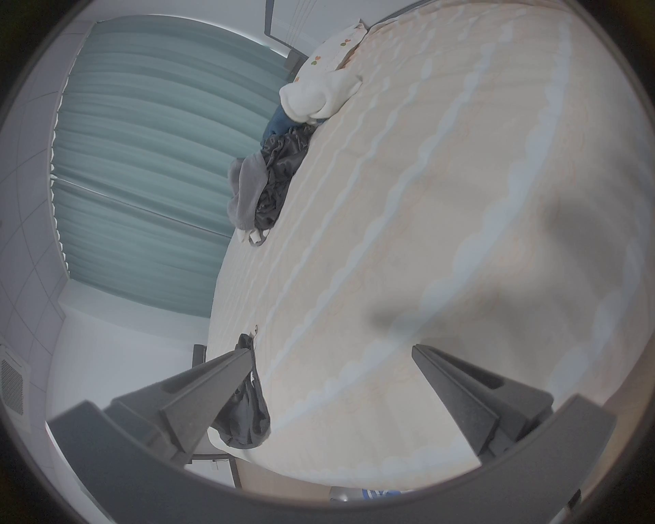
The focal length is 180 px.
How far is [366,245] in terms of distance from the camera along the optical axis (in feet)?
0.49

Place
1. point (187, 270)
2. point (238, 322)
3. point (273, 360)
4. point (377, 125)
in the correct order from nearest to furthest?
point (377, 125), point (273, 360), point (238, 322), point (187, 270)

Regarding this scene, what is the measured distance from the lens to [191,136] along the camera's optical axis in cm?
101.5

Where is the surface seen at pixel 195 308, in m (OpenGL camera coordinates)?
(-1.991, -0.695, -2.265)

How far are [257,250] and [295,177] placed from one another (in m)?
0.21

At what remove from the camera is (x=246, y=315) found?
0.40 m

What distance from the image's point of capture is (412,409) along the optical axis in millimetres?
79

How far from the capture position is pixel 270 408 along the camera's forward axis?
0.680 feet

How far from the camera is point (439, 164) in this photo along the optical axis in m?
0.11

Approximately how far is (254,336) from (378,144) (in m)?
0.37

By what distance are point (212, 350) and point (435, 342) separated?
1.18 meters

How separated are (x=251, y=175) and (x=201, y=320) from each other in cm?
292.5

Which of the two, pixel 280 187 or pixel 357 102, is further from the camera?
pixel 280 187

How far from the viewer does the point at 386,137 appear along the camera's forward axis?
0.533 ft

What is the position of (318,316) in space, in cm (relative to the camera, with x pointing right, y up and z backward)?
(-0.9, -5.5, -17.7)

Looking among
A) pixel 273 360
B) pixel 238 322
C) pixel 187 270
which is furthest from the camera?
pixel 187 270

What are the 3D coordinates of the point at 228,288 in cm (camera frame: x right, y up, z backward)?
(-45.9, -11.9, -75.4)

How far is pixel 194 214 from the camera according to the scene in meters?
1.46

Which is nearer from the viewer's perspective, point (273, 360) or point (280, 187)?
point (273, 360)

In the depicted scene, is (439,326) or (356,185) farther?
(356,185)

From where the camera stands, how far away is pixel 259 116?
111.9 cm

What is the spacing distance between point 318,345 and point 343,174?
0.20m

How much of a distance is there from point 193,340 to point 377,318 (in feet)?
9.85
